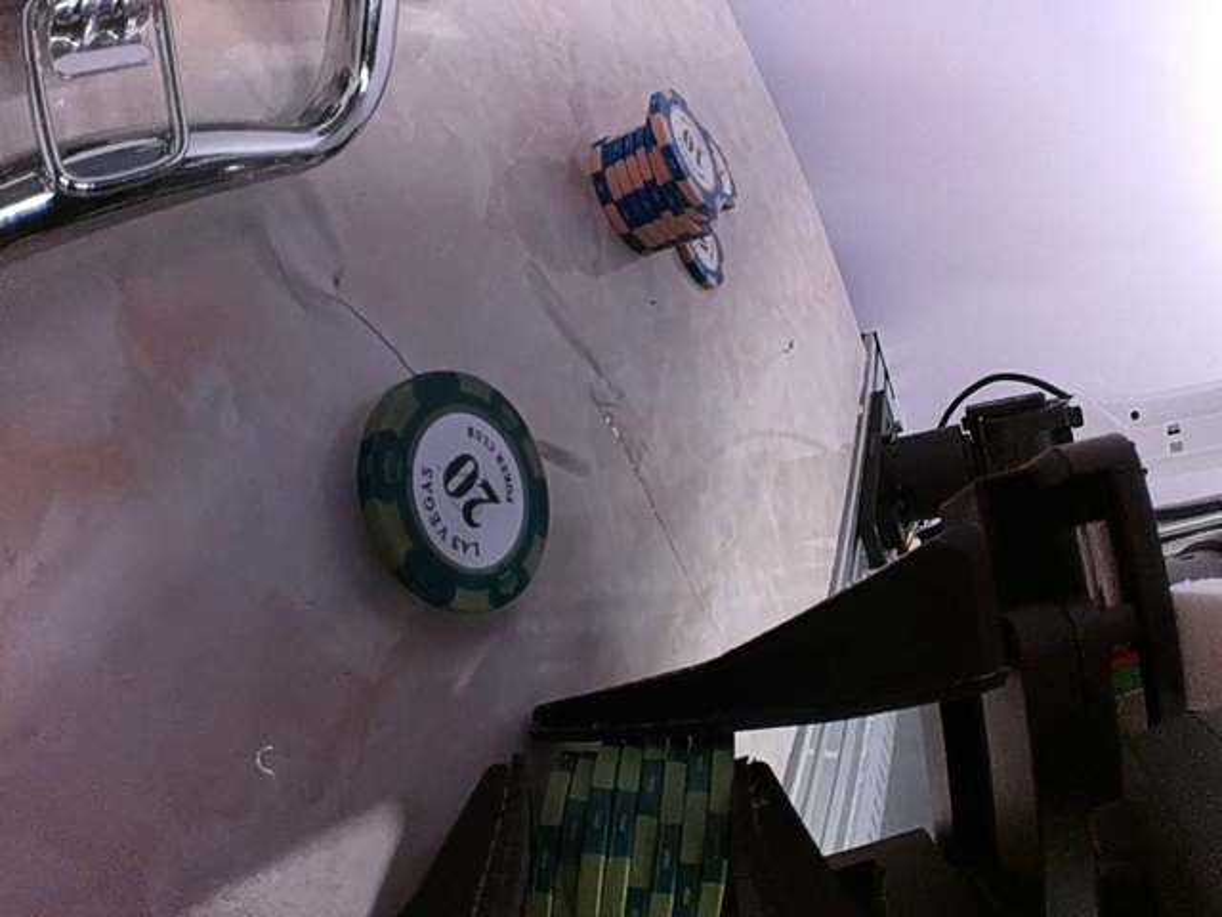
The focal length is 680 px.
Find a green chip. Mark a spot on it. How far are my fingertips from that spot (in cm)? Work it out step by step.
Where the fingertips would meet: at (621, 793), depth ≈ 9.4 cm
Green chip: at (451, 482), depth ≈ 10.5 cm
Forward = object depth - fingertip depth = 10.5 - 9.4 = 1.1 cm
Right of the fingertips ≈ -2.7 cm
Down from the fingertips ≈ -4.7 cm
Straight-line distance = √(forward² + right² + down²) = √(1.1² + (-2.7)² + (-4.7)²) = 5.5 cm
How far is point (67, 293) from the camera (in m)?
0.06
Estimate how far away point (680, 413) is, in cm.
19.8
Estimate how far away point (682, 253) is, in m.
0.23
